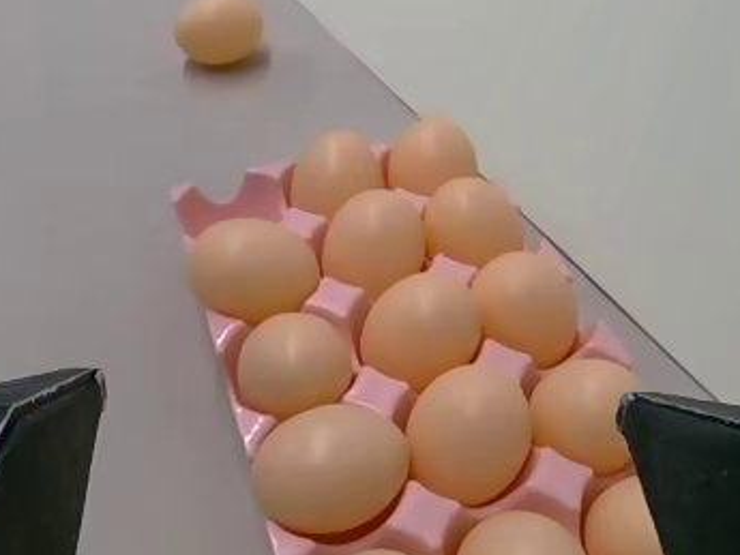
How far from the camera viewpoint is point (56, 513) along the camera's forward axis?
80 millimetres

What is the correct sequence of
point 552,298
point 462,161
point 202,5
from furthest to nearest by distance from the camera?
point 202,5
point 462,161
point 552,298

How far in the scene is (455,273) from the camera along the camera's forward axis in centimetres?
32.8

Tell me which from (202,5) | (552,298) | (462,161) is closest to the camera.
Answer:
(552,298)

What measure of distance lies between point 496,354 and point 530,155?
0.18m

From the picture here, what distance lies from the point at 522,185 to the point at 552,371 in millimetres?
157

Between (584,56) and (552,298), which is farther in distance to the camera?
(584,56)

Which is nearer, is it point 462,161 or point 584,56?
point 462,161

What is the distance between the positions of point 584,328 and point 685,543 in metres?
0.23

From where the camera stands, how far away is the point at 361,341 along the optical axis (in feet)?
1.00

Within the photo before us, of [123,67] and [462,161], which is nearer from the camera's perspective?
[462,161]

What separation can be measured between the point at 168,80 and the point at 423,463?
0.31 meters

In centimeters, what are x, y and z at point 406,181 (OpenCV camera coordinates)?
(1.5, -4.1, 37.3)

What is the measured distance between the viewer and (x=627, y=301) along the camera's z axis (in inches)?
14.45

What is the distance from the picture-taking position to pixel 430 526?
247 millimetres

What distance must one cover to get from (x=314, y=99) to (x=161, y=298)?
0.548 ft

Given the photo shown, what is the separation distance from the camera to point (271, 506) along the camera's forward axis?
252 millimetres

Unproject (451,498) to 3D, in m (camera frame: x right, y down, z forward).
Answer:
(0.025, 0.069, 0.262)

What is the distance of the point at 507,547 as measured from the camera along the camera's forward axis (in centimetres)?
23.6

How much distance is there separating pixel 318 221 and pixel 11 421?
284 mm

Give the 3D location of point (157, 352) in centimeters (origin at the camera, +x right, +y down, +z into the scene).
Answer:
(-8.6, 3.0, 33.9)

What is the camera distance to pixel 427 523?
24.7 cm

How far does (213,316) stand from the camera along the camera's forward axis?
313 millimetres
